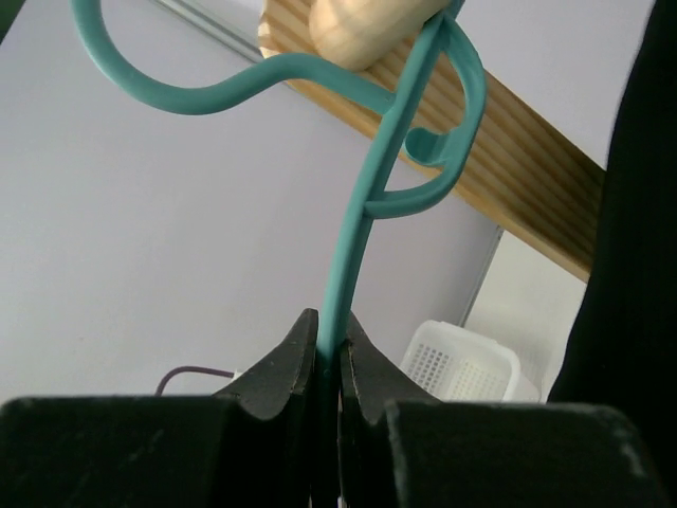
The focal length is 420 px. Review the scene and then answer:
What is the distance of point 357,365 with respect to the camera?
0.091 metres

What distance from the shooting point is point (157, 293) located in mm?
719

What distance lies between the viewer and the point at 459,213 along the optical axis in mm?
921

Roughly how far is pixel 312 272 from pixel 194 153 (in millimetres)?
305

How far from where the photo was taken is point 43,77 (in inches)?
24.94

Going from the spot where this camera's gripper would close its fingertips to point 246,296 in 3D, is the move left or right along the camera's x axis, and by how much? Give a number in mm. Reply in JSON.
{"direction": "left", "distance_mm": 167}

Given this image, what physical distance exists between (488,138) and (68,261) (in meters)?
0.710

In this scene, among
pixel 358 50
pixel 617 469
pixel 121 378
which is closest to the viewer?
pixel 617 469

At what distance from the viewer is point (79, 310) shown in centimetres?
68.0

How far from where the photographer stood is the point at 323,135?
0.796m

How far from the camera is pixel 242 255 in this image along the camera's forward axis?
76.4 cm

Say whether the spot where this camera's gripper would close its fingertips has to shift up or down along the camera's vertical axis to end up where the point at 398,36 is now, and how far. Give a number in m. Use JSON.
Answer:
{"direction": "up", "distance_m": 0.085}

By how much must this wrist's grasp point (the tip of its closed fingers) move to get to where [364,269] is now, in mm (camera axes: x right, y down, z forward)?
(57, 4, 704)

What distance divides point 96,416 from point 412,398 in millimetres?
51

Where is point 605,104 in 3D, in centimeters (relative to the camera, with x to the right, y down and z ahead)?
(32.1, -18.4, 49.3)

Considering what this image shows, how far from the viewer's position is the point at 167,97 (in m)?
0.097

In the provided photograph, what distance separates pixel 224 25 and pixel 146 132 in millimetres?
227

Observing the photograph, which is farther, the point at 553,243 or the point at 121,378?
the point at 121,378

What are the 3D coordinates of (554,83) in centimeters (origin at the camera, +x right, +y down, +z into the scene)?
(26.2, -21.1, 49.7)

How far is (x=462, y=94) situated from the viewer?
0.524ft

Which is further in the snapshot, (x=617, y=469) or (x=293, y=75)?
(x=293, y=75)

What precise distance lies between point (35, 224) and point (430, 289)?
2.424 ft

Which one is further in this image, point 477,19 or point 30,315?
point 30,315

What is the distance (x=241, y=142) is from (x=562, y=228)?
25.57 inches

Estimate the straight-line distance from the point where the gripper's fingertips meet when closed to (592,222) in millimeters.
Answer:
139

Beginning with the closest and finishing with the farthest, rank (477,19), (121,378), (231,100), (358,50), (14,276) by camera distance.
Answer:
(231,100) → (358,50) → (477,19) → (14,276) → (121,378)

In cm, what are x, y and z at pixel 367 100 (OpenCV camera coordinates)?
(0.8, -4.1, 10.7)
